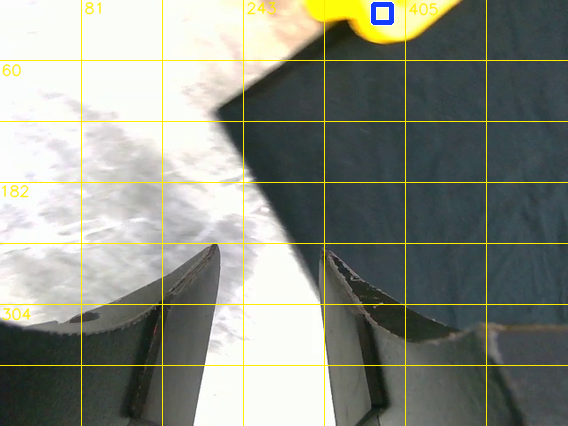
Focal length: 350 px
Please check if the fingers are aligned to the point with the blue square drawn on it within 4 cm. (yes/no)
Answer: No.
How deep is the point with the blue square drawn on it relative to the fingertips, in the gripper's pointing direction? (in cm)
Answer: The point with the blue square drawn on it: 6.5 cm.
